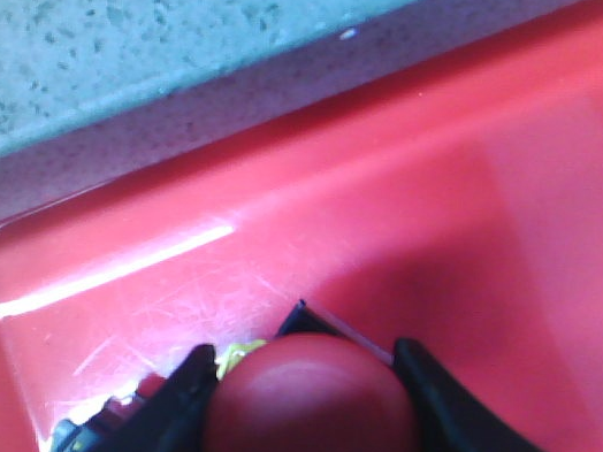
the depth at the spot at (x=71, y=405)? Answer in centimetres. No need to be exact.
approximately 19 centimeters
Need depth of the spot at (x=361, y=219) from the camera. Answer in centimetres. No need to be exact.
approximately 20 centimeters
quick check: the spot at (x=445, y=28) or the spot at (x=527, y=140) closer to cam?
the spot at (x=445, y=28)
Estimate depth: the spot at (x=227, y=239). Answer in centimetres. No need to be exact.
approximately 20 centimeters
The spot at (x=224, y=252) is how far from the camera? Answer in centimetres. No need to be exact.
approximately 20 centimeters
